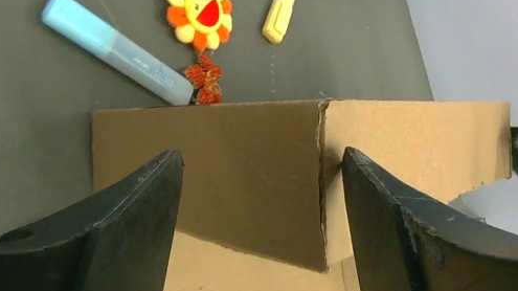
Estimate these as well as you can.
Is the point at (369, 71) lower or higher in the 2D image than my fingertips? higher
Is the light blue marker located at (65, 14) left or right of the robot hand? left
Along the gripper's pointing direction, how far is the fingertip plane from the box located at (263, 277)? 3.2 centimeters
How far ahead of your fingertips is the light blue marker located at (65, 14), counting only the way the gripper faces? 12.7 centimeters
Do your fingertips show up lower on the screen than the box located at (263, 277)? no
